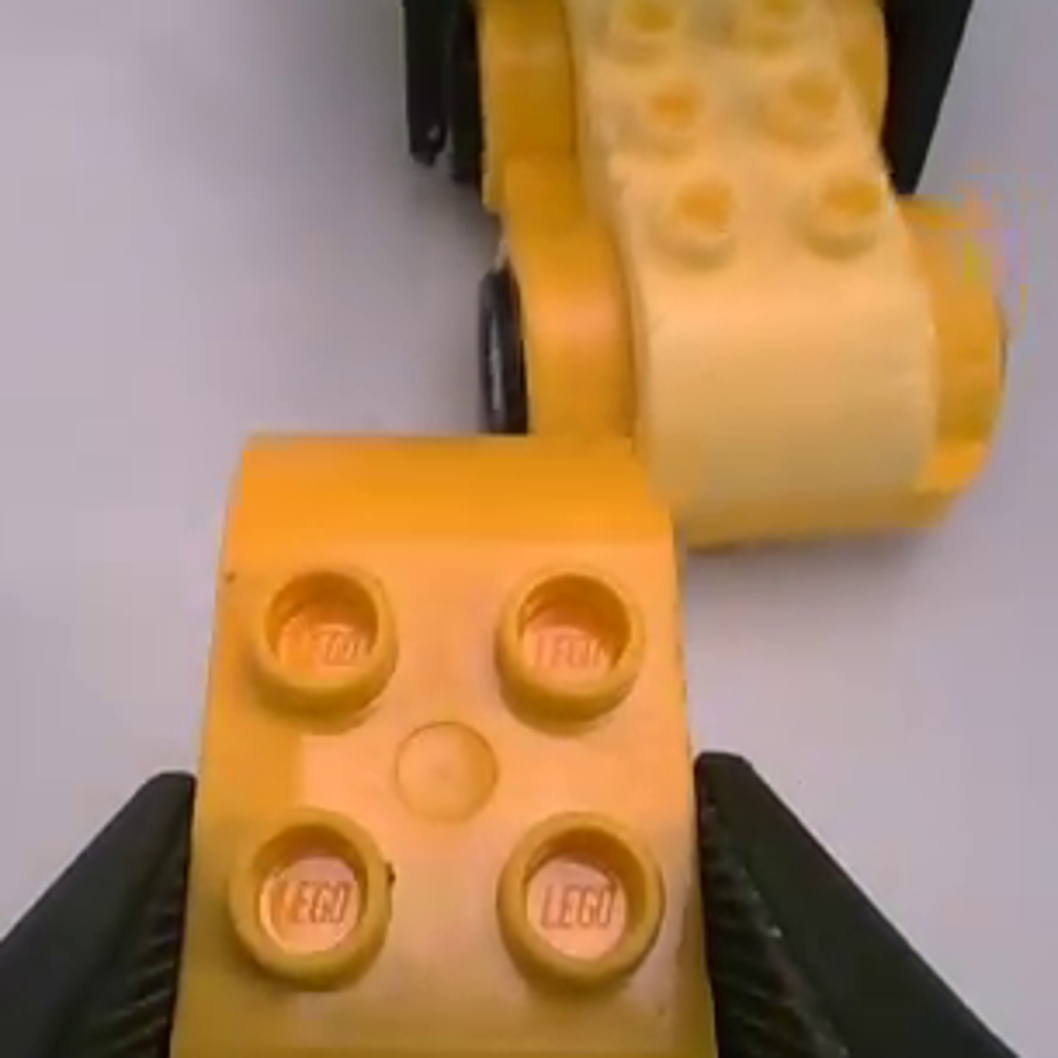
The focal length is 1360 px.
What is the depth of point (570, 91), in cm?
17.8
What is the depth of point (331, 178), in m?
0.205
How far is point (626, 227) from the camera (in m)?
0.153
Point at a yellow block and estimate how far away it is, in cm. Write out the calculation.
Position in the image: (445, 903)
Endpoints: (195, 806), (692, 806)
Size in pixels = 692 - 195 = 497 px
Actual size ≈ 3.2 cm
Depth = focal length · actual size / size in pixels = 1360 · 3.2 / 497 = 8.8 cm
